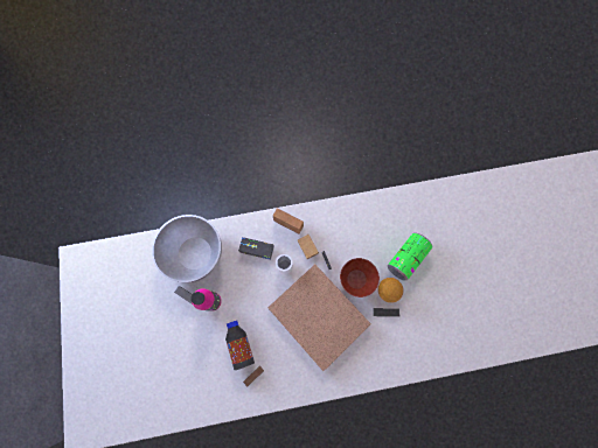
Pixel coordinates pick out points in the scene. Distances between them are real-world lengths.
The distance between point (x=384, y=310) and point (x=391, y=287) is 8.4 cm.
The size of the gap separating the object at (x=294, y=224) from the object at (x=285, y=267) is 7.8 cm.
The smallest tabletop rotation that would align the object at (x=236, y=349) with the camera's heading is 19°.
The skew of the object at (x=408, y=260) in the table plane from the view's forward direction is 40°.
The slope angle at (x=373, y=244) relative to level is 0°.
